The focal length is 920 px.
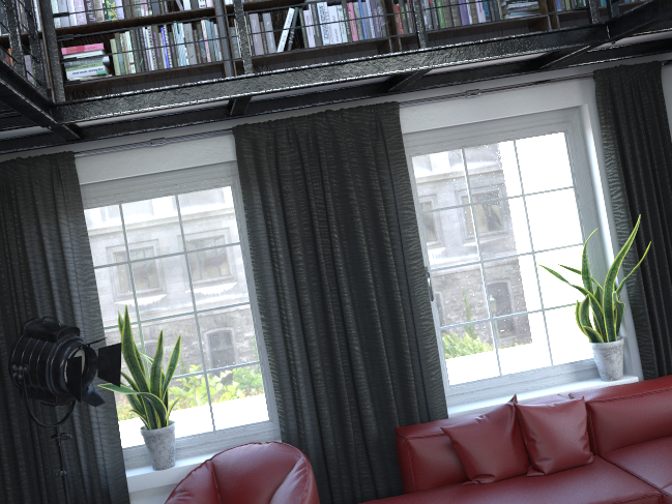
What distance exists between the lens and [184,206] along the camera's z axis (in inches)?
204

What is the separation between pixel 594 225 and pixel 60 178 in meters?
3.10

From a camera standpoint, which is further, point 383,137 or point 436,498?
point 383,137

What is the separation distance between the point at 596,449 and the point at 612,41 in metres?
2.16

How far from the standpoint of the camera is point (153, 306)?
5160 millimetres

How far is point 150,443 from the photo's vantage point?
4978 millimetres

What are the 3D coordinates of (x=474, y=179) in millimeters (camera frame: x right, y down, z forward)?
(815, -429, 5426)

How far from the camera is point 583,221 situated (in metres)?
5.51

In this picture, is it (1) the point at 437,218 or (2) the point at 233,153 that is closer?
(2) the point at 233,153

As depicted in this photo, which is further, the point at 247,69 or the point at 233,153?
the point at 233,153

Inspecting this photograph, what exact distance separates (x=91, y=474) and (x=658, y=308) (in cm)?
327

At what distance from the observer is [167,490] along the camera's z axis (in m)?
5.06

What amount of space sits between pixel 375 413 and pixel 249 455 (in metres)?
0.78

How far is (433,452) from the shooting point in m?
4.86

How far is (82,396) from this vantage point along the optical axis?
13.7 feet

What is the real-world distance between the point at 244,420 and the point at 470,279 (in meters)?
1.54

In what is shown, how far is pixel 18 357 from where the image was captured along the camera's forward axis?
4.18 m

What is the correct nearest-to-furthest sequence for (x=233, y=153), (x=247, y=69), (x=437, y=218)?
(x=247, y=69)
(x=233, y=153)
(x=437, y=218)

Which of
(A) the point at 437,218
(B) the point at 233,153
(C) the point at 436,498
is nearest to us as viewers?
(C) the point at 436,498

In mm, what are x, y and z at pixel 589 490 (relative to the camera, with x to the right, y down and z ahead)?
(1180, 1105, 4429)

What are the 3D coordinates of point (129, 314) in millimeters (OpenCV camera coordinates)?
(-1157, 348, 5141)

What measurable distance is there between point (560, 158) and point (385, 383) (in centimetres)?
171

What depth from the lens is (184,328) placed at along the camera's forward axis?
17.0 ft
